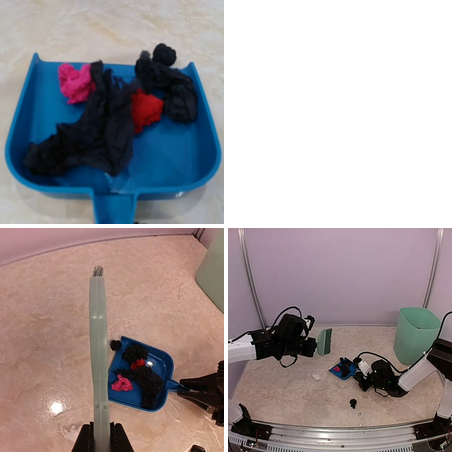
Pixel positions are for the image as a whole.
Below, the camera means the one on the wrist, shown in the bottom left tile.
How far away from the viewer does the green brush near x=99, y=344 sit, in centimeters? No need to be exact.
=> The green brush near x=99, y=344 sits about 10 cm away.
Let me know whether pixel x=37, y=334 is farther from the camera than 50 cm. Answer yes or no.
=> No.
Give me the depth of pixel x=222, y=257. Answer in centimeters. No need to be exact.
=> Approximately 36 cm.
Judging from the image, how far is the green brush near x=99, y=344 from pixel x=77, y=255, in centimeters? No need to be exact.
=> Close to 43 cm.
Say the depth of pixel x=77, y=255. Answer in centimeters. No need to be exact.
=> That's 46 cm.
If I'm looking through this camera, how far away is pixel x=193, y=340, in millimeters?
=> About 395 mm.
